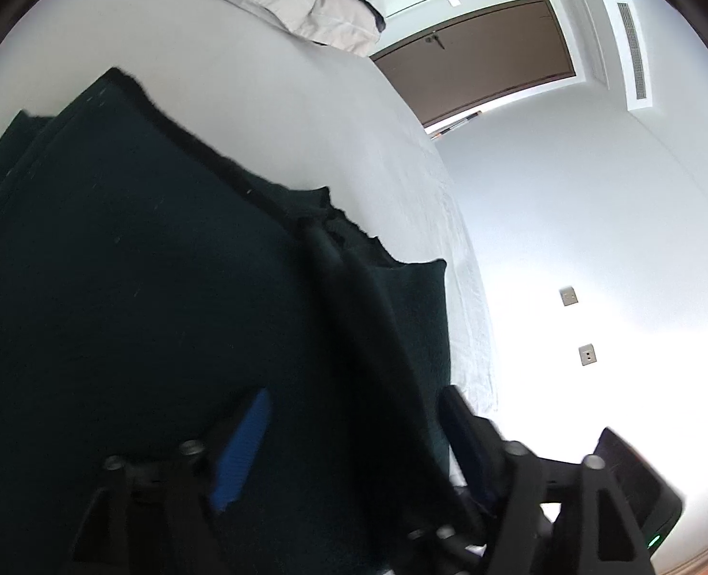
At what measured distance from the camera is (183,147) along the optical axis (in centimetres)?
11.7

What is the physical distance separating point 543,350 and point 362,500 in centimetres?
132.1

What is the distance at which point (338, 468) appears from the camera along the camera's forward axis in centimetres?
12.2

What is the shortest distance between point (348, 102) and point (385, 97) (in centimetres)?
36.9

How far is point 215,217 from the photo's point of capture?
0.12m

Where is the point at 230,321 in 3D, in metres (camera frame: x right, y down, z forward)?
(-0.051, 0.013, 0.114)

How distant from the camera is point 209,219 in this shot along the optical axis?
0.12 meters

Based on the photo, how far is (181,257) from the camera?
0.338 ft

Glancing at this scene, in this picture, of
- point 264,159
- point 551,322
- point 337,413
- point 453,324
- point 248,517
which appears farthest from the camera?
point 551,322

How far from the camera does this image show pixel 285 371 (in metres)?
0.13

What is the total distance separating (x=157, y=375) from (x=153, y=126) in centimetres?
11.5

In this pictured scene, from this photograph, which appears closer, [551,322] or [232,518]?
[232,518]

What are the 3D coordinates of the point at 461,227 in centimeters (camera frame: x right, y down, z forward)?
(30.1, -17.3, 77.8)

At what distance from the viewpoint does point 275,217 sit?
0.16 meters

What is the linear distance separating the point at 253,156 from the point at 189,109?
0.06 m

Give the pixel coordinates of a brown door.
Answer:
[486,59]

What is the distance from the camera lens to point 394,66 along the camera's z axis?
5.969 ft

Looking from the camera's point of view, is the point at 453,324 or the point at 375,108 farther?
the point at 375,108
